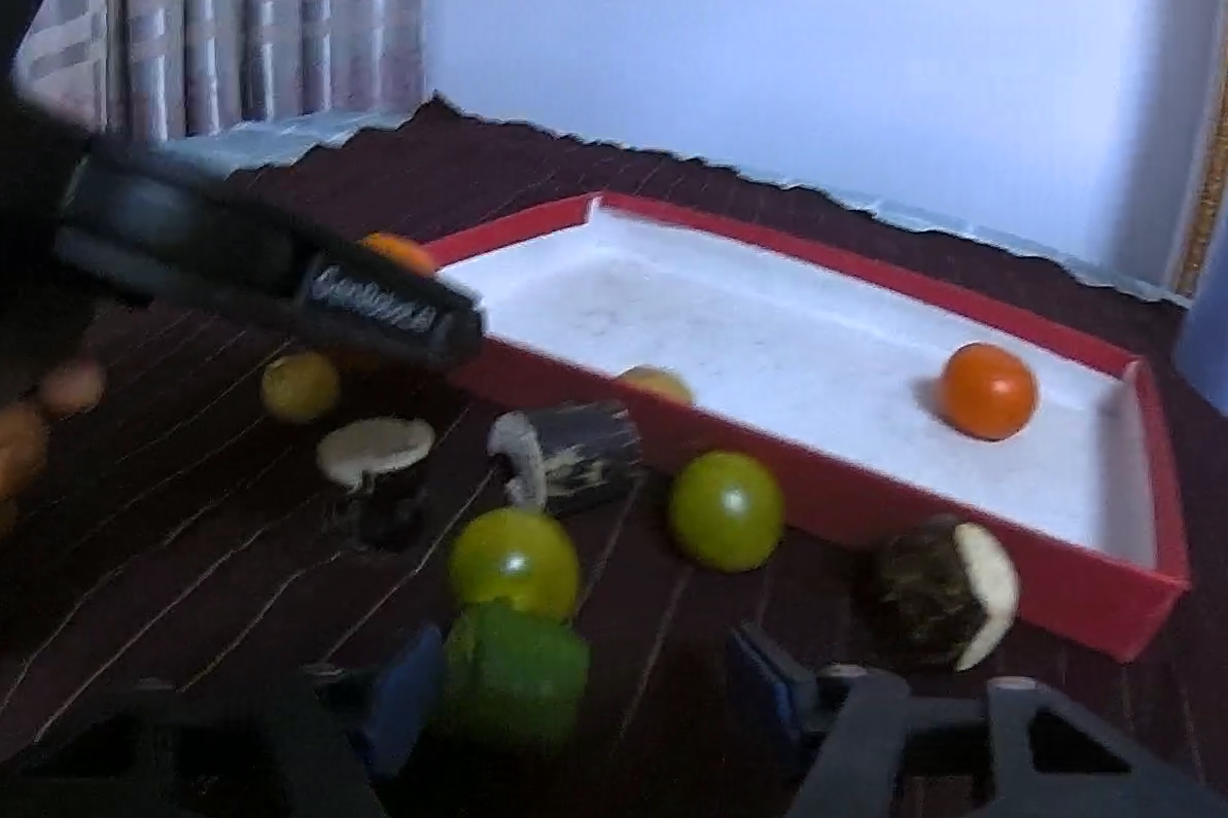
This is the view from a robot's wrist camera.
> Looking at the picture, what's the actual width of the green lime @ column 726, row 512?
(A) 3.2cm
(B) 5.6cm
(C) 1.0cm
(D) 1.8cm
A
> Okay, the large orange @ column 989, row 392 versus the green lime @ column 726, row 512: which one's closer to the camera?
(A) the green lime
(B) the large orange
A
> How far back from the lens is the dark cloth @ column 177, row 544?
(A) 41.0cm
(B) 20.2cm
B
